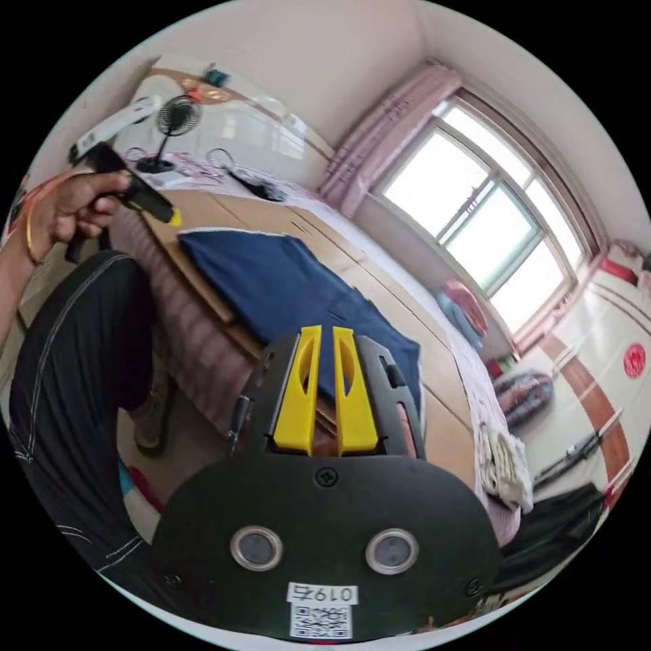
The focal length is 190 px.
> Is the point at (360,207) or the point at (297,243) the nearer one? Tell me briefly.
Pretty sure it's the point at (297,243).
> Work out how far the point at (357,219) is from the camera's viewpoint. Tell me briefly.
Roughly 2.77 metres.
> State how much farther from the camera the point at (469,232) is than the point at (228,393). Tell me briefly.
2.07 metres farther.
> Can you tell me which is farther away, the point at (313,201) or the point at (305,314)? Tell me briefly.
The point at (313,201) lies farther out.
